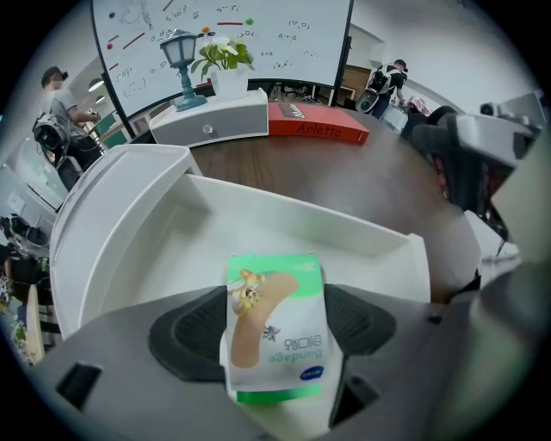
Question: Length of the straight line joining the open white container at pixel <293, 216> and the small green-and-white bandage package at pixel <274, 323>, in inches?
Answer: 3.0 inches

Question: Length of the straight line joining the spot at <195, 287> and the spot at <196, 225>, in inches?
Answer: 2.5 inches

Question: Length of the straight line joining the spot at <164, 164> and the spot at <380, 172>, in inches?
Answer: 13.5 inches

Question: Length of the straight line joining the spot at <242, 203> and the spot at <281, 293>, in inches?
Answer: 2.9 inches

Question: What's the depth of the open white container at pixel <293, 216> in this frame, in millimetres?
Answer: 96 millimetres

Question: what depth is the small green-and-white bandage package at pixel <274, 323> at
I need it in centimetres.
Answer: 7.4 centimetres

